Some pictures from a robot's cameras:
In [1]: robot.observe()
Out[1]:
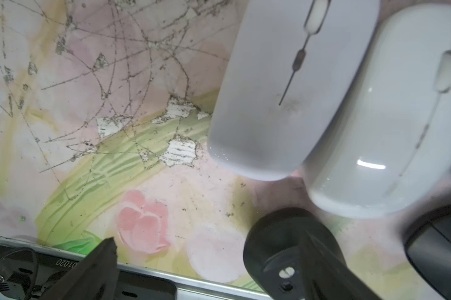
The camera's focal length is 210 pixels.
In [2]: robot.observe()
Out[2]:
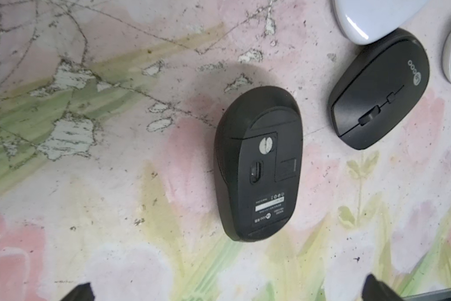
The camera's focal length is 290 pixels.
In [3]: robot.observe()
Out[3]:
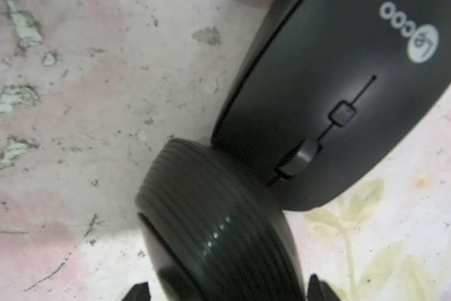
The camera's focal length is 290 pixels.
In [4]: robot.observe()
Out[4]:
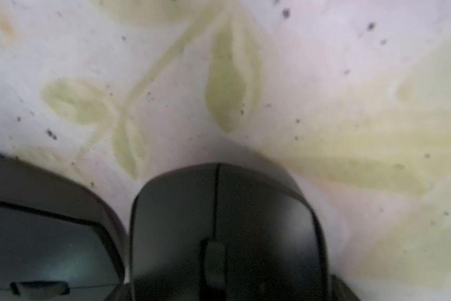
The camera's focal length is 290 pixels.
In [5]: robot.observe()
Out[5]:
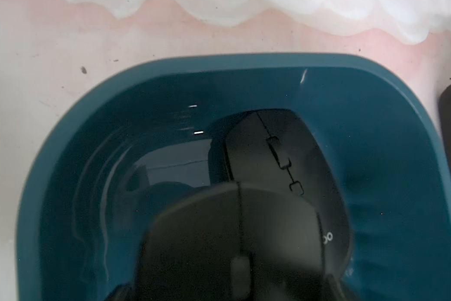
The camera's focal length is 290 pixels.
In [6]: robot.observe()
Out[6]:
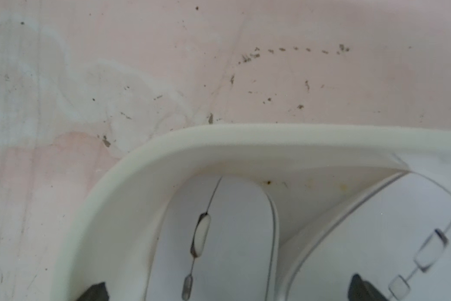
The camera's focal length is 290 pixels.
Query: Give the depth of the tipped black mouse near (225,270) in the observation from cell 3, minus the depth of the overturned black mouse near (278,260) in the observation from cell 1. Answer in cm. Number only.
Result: -5.3
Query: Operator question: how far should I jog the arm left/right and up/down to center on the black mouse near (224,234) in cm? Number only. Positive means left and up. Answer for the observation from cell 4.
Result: 0.1, 3.4
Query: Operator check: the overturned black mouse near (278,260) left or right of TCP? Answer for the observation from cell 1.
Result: right
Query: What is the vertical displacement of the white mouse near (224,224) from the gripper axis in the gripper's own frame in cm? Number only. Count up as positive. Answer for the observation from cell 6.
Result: 0.9
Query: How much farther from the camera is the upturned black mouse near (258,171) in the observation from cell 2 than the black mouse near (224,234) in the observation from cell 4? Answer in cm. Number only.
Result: 10.1
